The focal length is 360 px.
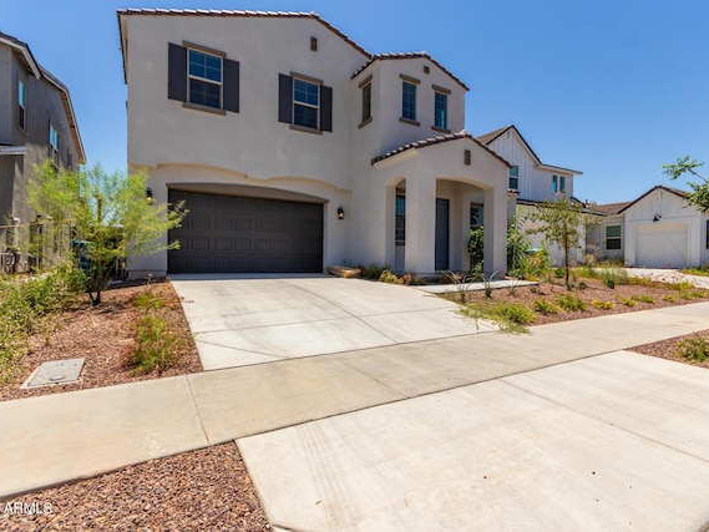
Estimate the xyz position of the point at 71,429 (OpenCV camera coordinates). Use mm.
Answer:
(-2200, 1271, 2890)

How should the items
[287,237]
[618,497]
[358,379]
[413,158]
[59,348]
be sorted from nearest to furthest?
[618,497]
[358,379]
[59,348]
[413,158]
[287,237]

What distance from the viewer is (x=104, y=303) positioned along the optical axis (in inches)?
280

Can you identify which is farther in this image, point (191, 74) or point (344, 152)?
point (344, 152)

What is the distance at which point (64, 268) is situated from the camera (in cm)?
717

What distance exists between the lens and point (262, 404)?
11.0 ft

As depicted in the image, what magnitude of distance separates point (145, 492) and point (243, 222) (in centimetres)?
1014

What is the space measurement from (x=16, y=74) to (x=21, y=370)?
12911 millimetres

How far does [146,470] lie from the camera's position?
2.39 meters

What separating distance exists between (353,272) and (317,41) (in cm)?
789

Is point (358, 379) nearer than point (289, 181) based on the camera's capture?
Yes

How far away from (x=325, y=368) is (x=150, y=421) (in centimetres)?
190

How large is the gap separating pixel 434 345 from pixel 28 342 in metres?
5.54

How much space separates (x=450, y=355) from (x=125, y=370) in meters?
3.98

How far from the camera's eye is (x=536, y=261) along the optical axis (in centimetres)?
1238

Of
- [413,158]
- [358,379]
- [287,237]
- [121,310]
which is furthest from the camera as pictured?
[287,237]

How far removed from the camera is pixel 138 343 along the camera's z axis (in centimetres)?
460

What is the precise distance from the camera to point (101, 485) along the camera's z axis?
2.24 metres

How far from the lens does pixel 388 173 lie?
11.2 metres

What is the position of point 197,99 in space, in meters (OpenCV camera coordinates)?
(-4.58, -4.88, 10.74)

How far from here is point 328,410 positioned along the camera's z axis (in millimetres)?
3248

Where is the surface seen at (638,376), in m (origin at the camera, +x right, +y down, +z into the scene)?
(3.36, 1.31, 4.21)

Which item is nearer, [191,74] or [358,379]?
[358,379]
